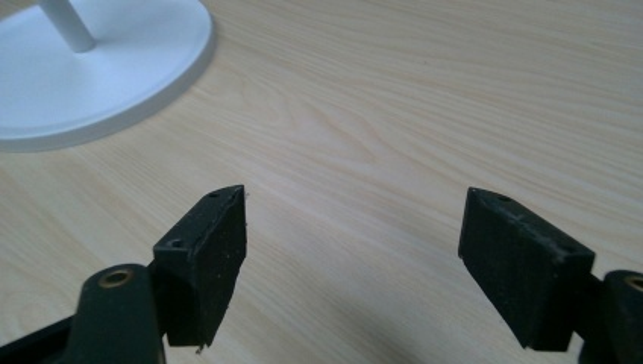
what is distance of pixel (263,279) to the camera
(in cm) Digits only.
15.7
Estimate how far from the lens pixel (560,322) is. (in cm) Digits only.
6.8
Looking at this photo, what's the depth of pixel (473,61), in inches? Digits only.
9.6
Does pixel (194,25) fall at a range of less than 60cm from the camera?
yes
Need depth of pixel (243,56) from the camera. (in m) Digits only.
0.266
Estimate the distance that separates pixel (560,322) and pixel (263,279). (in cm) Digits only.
11.9
